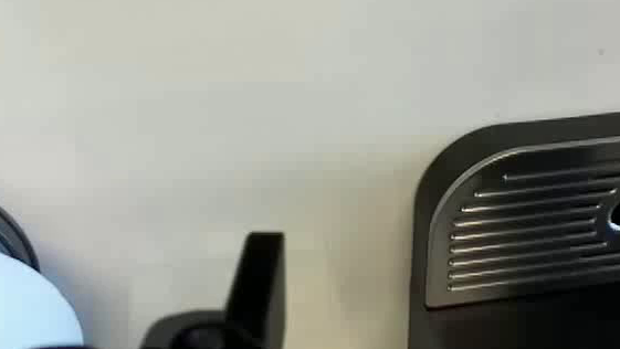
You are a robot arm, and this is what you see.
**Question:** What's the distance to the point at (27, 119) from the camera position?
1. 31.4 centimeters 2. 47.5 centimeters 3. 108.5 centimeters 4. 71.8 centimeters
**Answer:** 2

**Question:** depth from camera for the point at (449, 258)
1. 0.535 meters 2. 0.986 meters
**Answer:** 1

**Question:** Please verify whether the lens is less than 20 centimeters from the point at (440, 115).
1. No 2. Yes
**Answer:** 1

